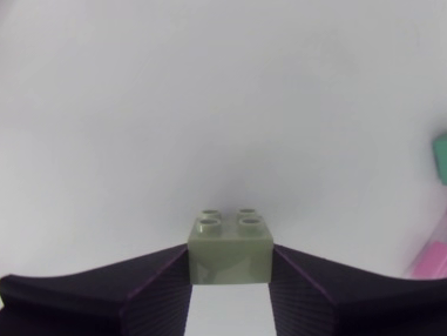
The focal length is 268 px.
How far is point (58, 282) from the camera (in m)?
0.04
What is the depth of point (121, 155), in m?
0.12
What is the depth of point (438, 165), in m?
0.14
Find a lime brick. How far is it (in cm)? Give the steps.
Location: (231, 246)
Opposite edges: (188, 248), (272, 245)
Apparent size = sqrt((272 - 188)^2 + (248 - 245)^2) = 84 px
Real size: about 3.0 cm
Distance from the camera = focal length * real size / apparent size = 268 * 3.0 / 84 = 9.6 cm
